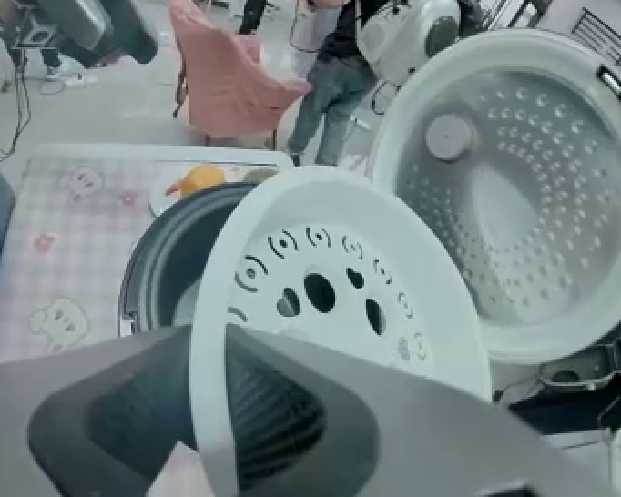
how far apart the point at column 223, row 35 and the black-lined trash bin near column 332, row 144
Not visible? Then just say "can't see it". can't see it
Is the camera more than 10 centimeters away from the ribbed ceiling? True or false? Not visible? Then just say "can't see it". can't see it
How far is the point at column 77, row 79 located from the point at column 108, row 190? approx. 200.7 centimeters
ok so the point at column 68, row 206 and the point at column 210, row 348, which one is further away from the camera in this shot the point at column 68, row 206
